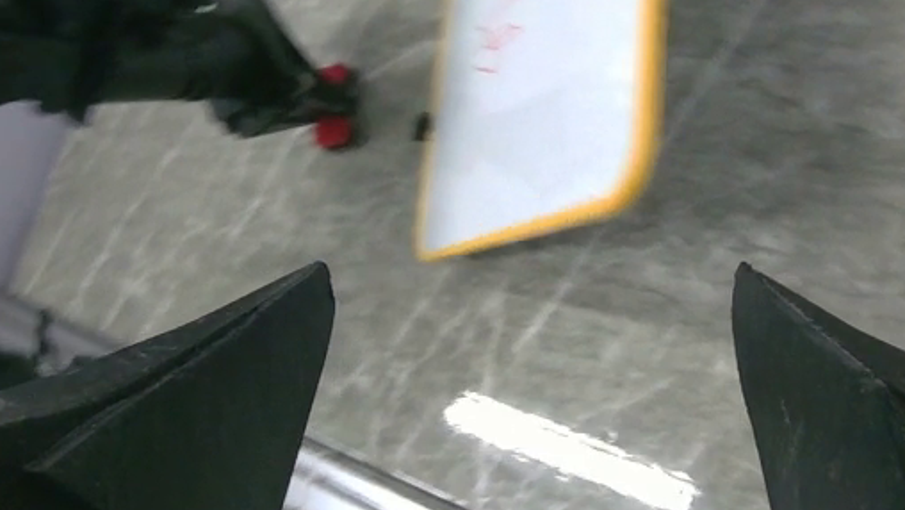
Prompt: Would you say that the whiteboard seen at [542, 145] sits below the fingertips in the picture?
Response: No.

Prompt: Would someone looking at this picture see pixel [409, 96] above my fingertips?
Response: Yes.

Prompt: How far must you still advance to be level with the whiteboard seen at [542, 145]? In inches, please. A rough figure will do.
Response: 5 in or so.

